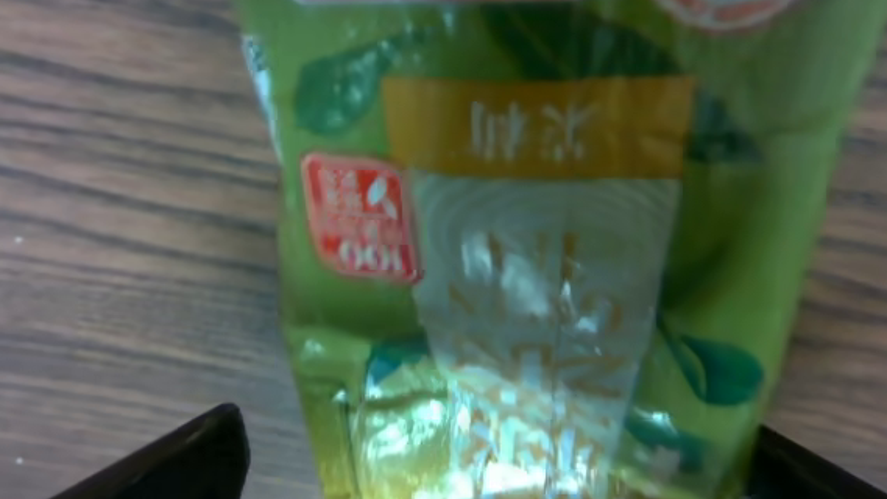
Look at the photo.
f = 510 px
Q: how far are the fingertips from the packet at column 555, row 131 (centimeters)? Right now, the packet at column 555, row 131 is 6.1 centimeters from the gripper tips.
